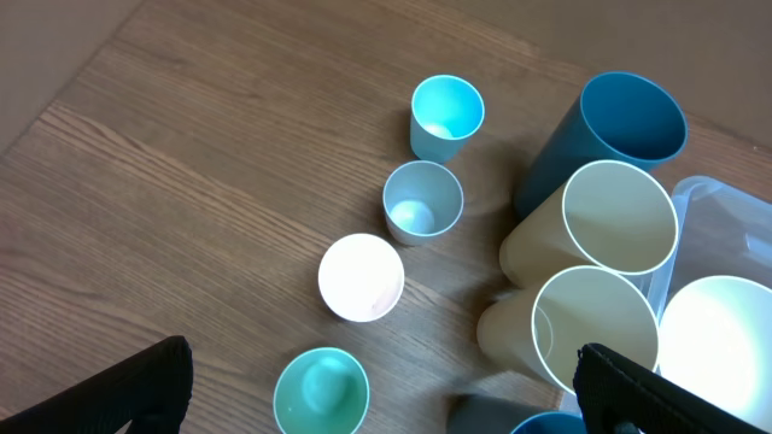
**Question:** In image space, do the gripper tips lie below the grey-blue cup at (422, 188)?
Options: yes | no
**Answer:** yes

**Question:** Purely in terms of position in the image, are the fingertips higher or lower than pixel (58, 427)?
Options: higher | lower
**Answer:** higher

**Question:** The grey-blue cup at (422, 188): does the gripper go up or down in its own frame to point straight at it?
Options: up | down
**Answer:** down

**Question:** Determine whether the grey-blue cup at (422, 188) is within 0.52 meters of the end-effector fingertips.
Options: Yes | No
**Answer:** Yes

